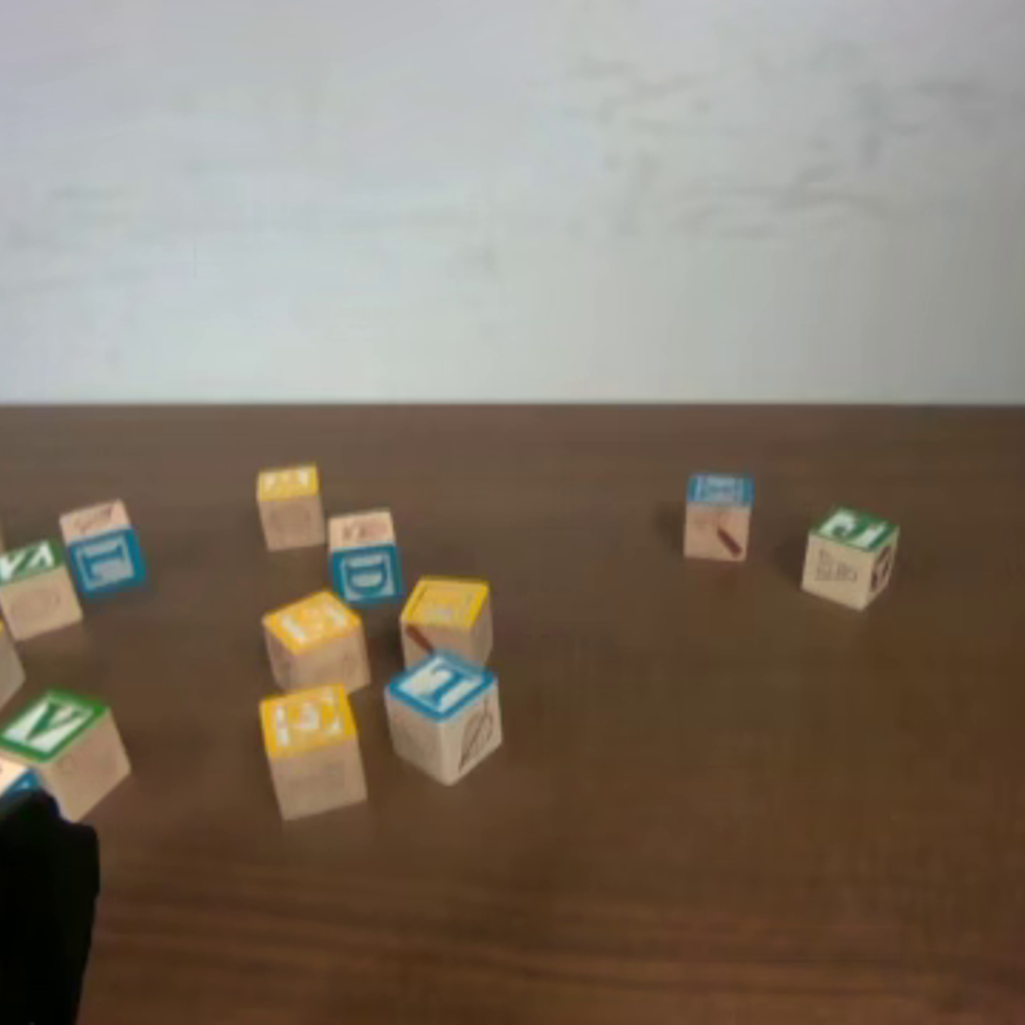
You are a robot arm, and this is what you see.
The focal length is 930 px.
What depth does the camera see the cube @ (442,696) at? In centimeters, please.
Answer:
~32.6 centimeters
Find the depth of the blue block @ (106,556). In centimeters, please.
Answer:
~44.3 centimeters
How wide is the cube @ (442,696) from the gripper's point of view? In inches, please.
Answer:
~1.6 inches
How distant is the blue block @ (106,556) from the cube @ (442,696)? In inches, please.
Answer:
~8.3 inches
